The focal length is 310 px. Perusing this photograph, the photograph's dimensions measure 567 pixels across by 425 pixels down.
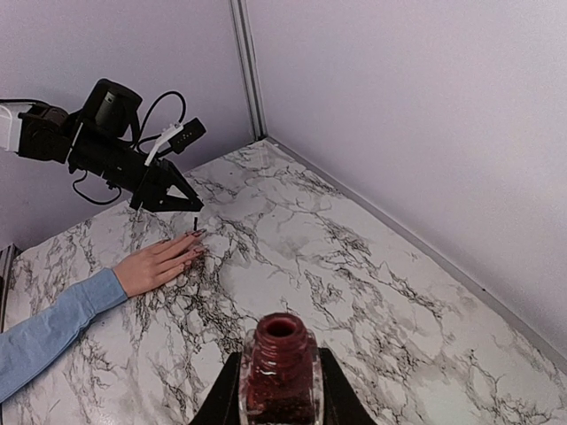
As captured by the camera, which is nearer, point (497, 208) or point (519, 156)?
point (519, 156)

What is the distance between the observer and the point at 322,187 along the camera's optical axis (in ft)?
1.899

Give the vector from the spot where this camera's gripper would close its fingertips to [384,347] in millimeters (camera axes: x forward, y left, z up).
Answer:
(232, -129, -113)

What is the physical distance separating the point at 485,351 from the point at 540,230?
0.527 feet

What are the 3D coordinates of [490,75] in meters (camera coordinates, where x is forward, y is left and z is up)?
(0.254, -0.233, 0.146)

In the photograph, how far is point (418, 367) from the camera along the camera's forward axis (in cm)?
29.7

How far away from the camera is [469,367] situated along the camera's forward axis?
279 mm

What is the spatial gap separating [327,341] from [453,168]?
0.903ft

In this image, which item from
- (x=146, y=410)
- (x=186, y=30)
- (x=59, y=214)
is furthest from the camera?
(x=59, y=214)

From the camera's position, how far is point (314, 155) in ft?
2.136

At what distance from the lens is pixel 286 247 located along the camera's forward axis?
0.474 m

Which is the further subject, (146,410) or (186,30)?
(186,30)

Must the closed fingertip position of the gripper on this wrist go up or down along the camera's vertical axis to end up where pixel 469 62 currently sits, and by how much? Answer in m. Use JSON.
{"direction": "up", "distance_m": 0.217}

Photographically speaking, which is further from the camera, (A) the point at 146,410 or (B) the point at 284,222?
(B) the point at 284,222

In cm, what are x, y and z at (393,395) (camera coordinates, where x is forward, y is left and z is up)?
(27.8, -13.0, -20.5)

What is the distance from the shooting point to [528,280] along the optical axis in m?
0.297

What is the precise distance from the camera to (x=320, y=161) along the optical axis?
0.644m

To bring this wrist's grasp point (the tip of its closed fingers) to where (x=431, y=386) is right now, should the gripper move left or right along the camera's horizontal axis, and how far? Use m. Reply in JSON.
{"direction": "right", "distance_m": 0.175}

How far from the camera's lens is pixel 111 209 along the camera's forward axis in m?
0.623

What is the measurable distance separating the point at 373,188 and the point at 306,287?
226 millimetres

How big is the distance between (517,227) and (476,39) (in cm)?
22.6

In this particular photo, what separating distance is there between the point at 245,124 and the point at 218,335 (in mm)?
576

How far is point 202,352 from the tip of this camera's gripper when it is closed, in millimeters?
303

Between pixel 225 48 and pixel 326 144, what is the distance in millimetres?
345

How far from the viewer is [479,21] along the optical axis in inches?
9.10

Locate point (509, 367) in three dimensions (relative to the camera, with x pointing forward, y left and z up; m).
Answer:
(0.263, -0.286, -0.192)

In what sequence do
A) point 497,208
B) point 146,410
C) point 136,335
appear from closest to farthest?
1. point 146,410
2. point 497,208
3. point 136,335
